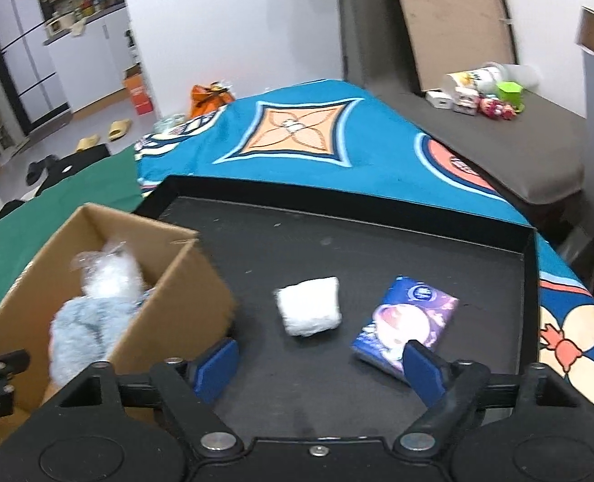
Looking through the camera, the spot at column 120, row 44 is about 195.9 cm away.
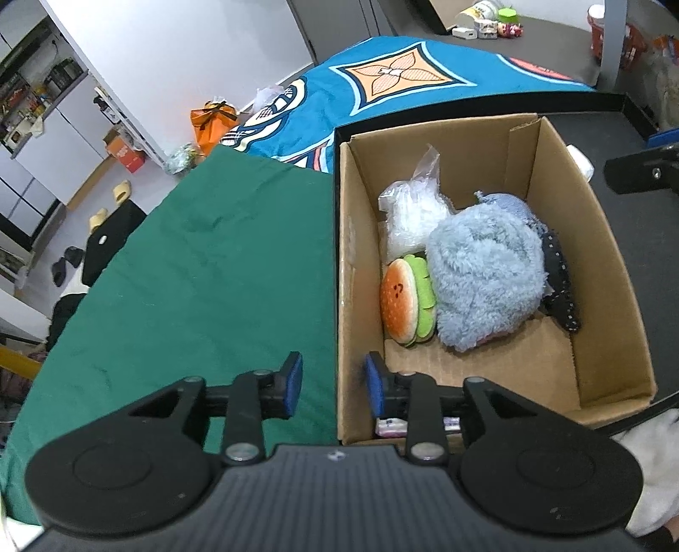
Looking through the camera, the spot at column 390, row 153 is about 21.6 cm away.
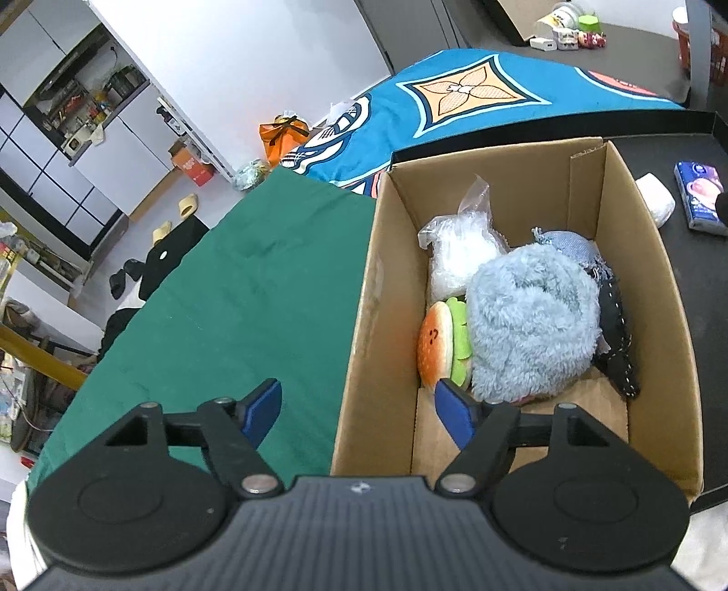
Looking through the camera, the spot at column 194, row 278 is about 45.1 cm away.
